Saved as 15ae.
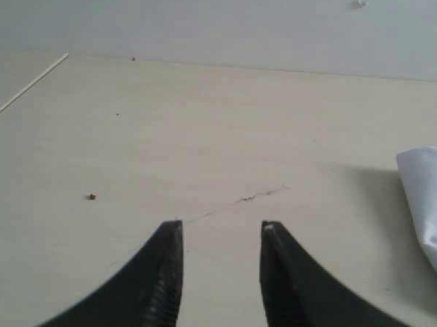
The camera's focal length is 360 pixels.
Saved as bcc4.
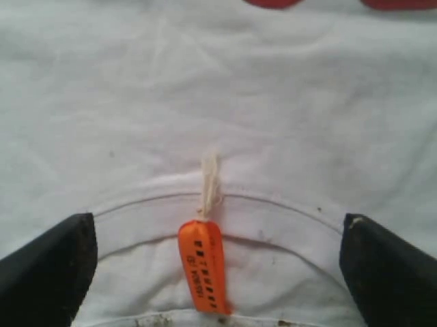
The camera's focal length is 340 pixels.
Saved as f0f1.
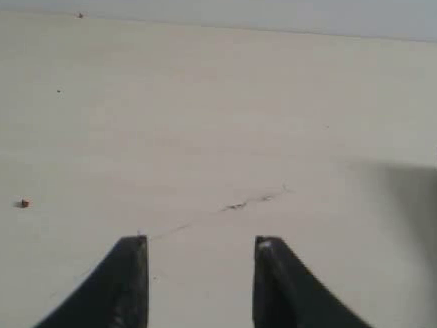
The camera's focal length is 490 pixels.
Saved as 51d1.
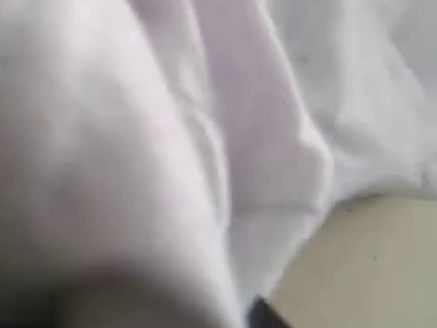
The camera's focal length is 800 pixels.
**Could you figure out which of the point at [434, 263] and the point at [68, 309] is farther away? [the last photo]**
the point at [434, 263]

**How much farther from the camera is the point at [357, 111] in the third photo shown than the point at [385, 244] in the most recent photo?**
0.12 meters

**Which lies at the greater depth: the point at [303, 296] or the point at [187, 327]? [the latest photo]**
the point at [303, 296]

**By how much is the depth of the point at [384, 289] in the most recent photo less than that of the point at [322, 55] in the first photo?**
0.23 meters

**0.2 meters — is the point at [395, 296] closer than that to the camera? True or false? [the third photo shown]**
false

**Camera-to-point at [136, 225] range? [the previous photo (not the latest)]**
about 0.37 meters

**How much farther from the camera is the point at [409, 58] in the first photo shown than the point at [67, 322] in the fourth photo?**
0.53 meters

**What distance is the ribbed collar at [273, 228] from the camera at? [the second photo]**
about 0.15 meters

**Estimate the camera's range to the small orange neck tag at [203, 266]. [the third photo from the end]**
about 0.13 meters

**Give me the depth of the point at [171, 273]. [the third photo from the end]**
about 0.15 meters

